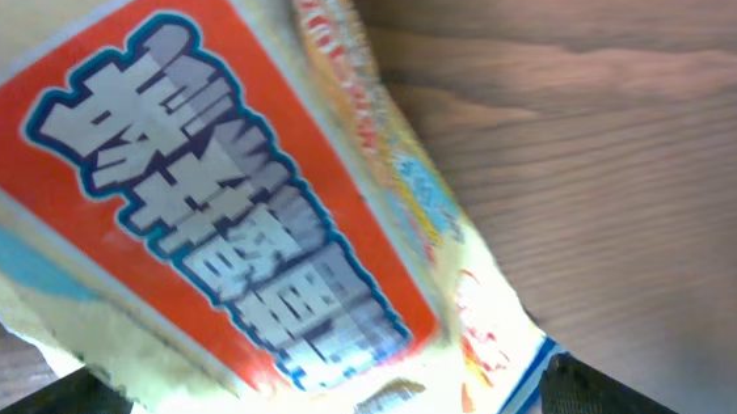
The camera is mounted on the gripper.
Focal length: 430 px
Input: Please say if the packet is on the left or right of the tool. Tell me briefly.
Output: Left, I think.
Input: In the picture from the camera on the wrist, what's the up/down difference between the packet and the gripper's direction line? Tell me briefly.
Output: Roughly 3.5 cm up.
